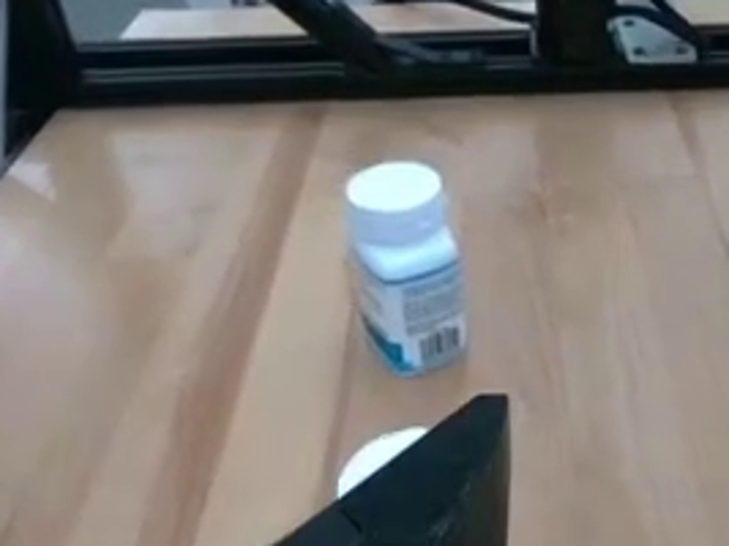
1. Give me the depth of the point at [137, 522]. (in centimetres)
35.5 cm
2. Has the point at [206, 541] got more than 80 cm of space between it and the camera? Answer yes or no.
no
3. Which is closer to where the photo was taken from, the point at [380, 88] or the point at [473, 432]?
the point at [473, 432]
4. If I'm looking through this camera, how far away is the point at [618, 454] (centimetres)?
34.2 cm
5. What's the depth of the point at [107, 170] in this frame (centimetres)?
58.3 cm
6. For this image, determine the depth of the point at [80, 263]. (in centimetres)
50.2 cm
